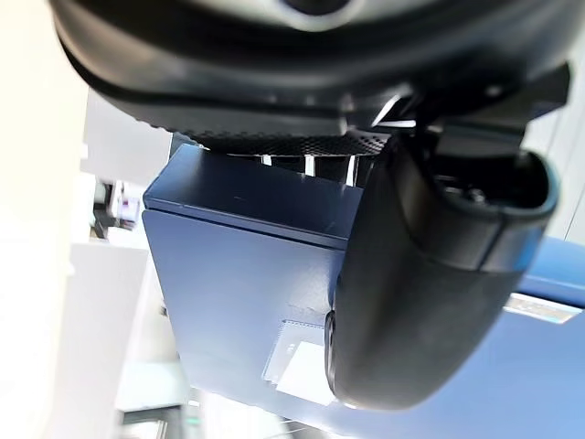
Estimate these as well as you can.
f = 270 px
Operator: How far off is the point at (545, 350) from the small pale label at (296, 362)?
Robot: It's about 13.0 centimetres.
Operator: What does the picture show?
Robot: A close view of black gripper parts in front of a blue, box-like object with pale labels.
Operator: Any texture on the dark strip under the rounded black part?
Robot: It has a fine, bumpy or mesh-like texture.
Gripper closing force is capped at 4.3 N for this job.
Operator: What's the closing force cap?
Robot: 4.3 N
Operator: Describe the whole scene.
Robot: Glossy black equipment fills the top of the view, with a rounded black part hanging down in front of a blue, box-like object. The blue object has pale labels on it. The background is bright, blurry and mostly white.
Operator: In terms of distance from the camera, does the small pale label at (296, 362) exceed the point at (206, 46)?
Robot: yes
